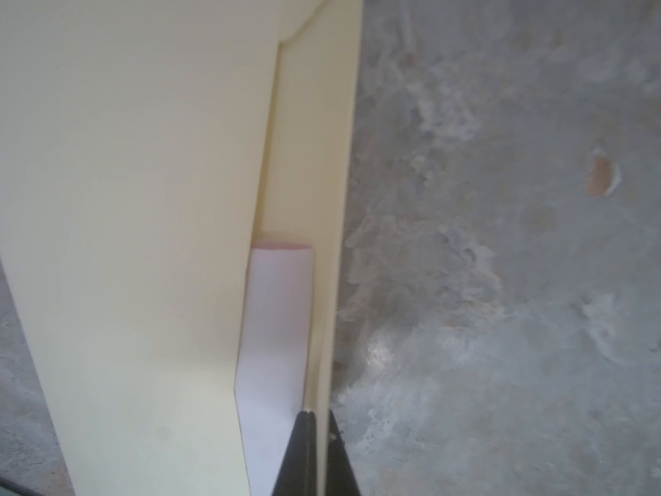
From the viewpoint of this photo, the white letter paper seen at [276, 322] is 90 mm away.
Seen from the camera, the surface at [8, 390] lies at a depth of 107 mm.
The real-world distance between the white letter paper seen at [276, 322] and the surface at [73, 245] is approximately 72 mm.
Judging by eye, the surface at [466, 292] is 88 mm from the camera.
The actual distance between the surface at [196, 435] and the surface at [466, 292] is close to 114 mm.
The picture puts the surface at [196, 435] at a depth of 106 mm.
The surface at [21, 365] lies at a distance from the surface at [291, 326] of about 116 mm.
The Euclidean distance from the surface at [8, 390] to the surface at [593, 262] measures 221 mm.
